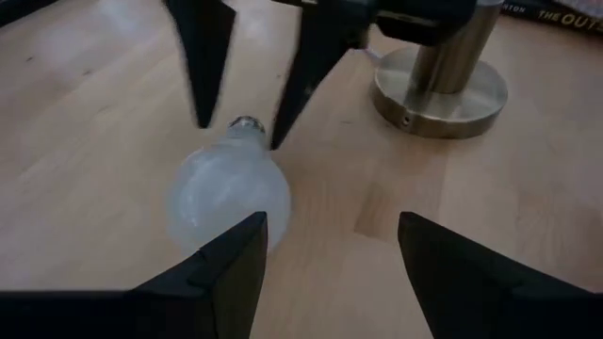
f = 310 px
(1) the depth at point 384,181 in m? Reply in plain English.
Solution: About 0.215 meters from the camera.
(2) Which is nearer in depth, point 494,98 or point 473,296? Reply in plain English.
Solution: That would be point 473,296.
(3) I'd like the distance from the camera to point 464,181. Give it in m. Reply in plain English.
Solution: 0.218 meters or so.
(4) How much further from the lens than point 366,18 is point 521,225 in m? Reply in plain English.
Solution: 0.056 meters behind.
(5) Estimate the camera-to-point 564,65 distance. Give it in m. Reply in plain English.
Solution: Close to 0.308 meters.
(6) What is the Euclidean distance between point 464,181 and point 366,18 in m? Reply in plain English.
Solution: approx 0.141 meters
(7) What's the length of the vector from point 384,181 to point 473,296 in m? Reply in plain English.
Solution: Around 0.152 meters.
